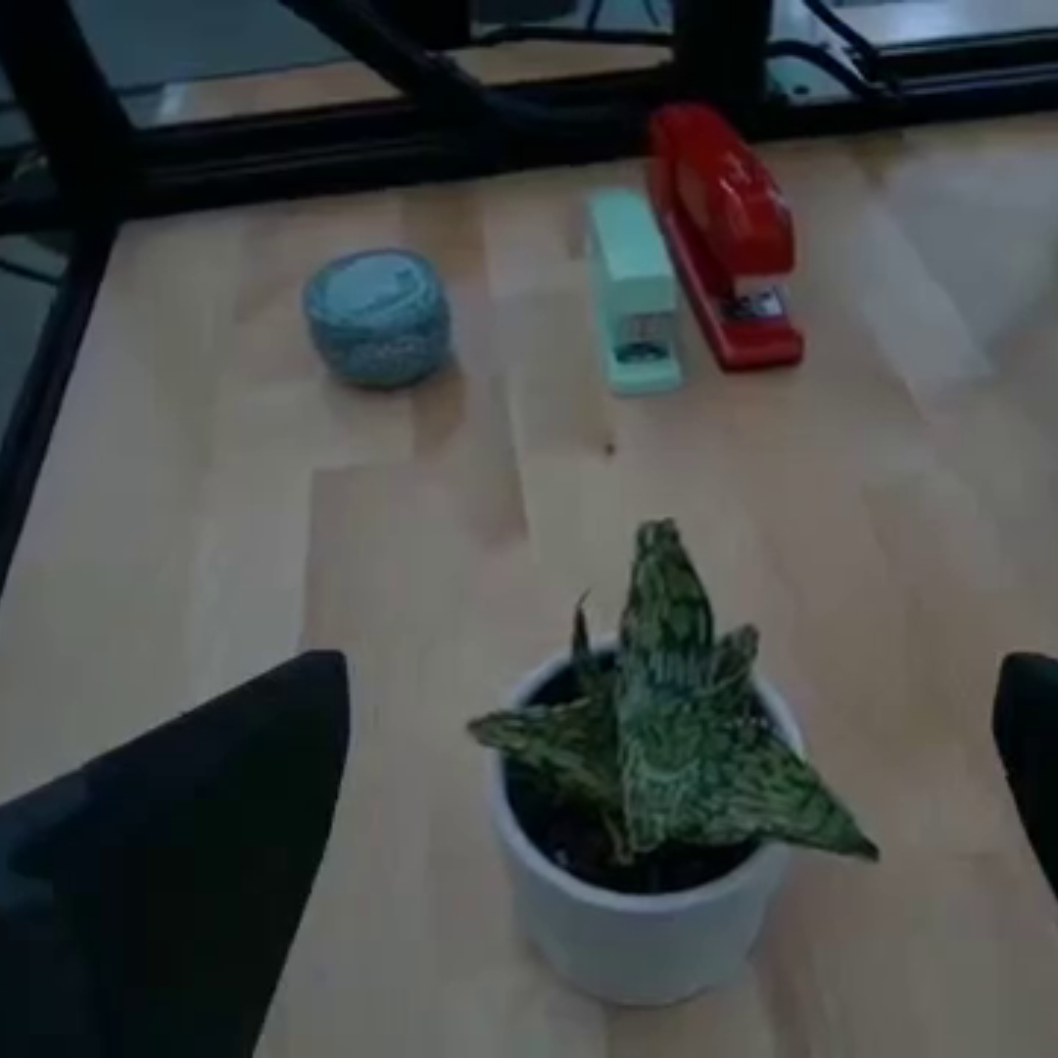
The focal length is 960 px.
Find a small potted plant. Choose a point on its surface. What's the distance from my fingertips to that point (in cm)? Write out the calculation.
Where the fingertips would meet: at (668, 693), depth ≈ 10.9 cm
Small potted plant: at (659, 792), depth ≈ 20.0 cm
Ahead = object depth - fingertip depth = 20.0 - 10.9 = 9.1 cm
Right of the fingertips ≈ 0.7 cm
Down from the fingertips ≈ 3.6 cm
Straight-line distance = √(ahead² + right² + down²) = √(9.1² + 0.7² + 3.6²) = 9.8 cm
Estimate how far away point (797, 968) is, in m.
0.257
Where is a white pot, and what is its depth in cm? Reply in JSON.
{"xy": [645, 950], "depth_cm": 22.1}
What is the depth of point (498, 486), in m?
0.388
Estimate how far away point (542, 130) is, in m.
0.545
